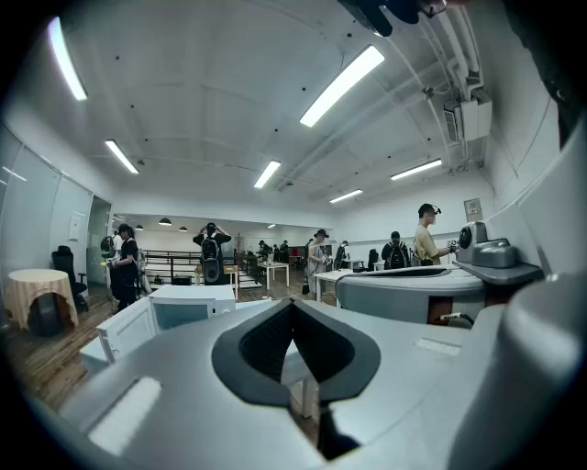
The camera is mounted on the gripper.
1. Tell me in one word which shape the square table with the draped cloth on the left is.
Round
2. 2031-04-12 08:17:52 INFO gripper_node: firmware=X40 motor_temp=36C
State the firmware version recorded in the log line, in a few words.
Firmware X40
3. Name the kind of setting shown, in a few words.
A large indoor workspace
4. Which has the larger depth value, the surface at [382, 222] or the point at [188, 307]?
The surface at [382, 222]
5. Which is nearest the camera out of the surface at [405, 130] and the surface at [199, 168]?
The surface at [405, 130]
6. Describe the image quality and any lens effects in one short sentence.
The image is a wide fisheye view with strong distortion and dark corners.
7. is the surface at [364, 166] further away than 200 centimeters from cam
Yes
